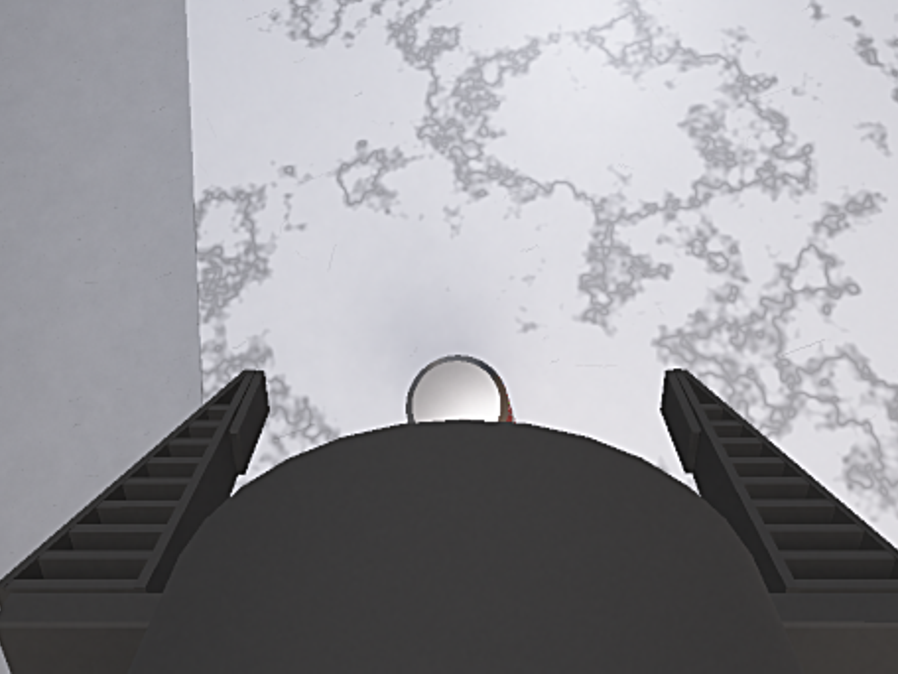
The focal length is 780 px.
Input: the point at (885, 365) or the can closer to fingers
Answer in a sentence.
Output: Of the can and the point at (885, 365), the fingertips are closer to the can.
